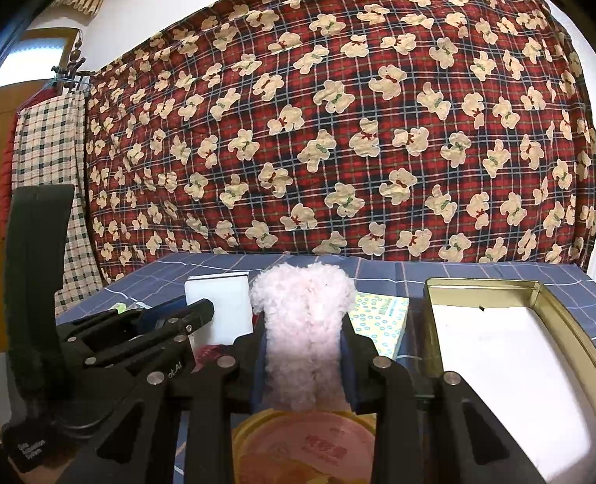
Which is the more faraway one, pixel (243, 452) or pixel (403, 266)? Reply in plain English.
Of pixel (243, 452) and pixel (403, 266), the more remote from the camera is pixel (403, 266).
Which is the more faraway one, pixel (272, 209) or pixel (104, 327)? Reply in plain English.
Of pixel (272, 209) and pixel (104, 327), the more remote from the camera is pixel (272, 209).
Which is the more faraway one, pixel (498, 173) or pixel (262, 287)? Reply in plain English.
Of pixel (498, 173) and pixel (262, 287), the more remote from the camera is pixel (498, 173).
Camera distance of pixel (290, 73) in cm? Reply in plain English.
The distance from the camera to pixel (290, 73) is 39.7 cm.
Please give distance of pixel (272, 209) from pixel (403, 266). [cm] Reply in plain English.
The actual distance between pixel (272, 209) and pixel (403, 266) is close to 29.1 cm.
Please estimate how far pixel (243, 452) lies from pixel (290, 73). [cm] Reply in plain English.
From pixel (243, 452) to pixel (290, 73) it is 55.1 cm.
